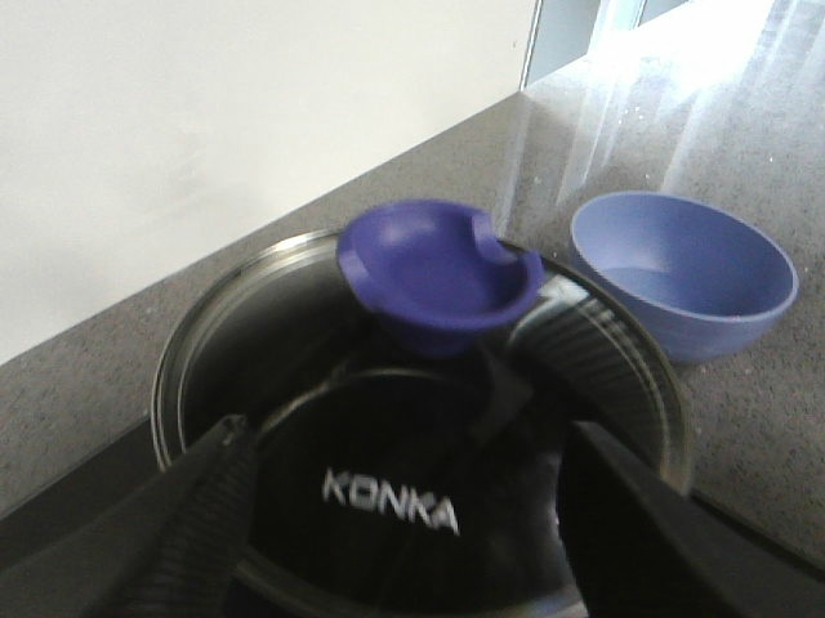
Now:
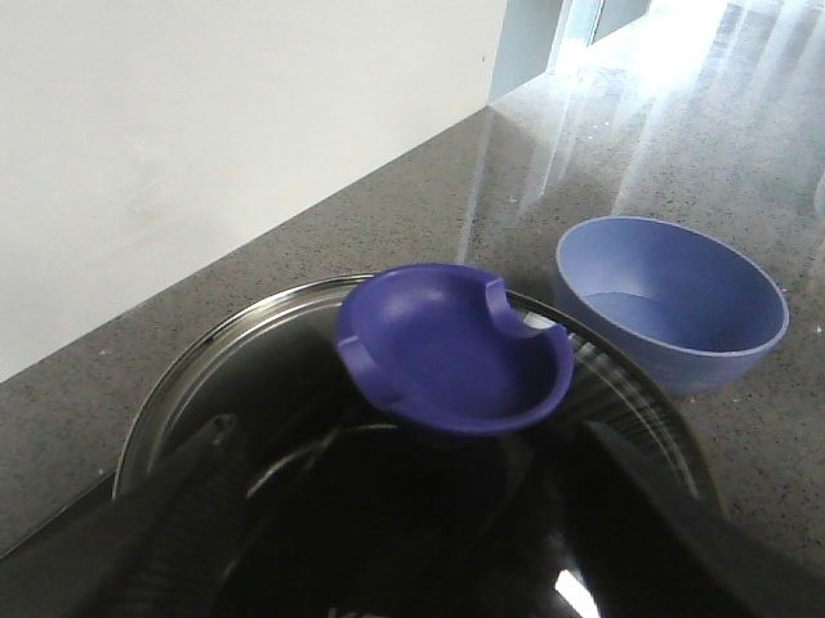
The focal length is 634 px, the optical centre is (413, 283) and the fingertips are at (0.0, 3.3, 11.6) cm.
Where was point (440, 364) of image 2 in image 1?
[429, 282]
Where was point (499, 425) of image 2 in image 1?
[471, 321]
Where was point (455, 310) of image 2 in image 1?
[446, 241]
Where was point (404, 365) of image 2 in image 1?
[396, 280]
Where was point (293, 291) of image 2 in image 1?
[313, 236]
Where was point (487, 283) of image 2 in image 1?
[475, 217]
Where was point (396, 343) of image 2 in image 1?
[393, 266]
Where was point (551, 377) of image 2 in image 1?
[524, 291]
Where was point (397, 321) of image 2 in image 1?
[393, 245]
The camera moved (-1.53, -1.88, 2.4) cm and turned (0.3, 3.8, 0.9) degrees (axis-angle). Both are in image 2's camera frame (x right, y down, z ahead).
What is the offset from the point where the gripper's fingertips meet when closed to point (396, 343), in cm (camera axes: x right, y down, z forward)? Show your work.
In image 1: (393, 266)
Lens distortion: small
Without the rotation = (393, 266) rotated by (-0.3, -3.8, -0.9) degrees = (351, 270)
Shift in y = 270 - 343 = -73 px
Pixels from centre = 270 - 283 = -13 px
Depth = (focal length * move down - pixels from centre * move ahead) / shift = (634 * (-1.88) - (-13) * 2.4) / (-73) = (-1191.92 - (-31.2)) / (-73) = -1160.72 / (-73) = 15.9 cm
Right of the camera = (x - centre x) * depth / focal length = (396 - 413) * 15.9 / 634 = -0.4 cm
Down from the camera = (y - centre y) * depth / focal length = (343 - 283) * 15.9 / 634 = 1.5 cm
From the fingertips = (right, down, depth) - fingertips = (-0.4, 1.5, 15.9) - (0.0, 3.3, 11.6) = (-0.4, -1.8, 4.3) cm
Between the fingers? no
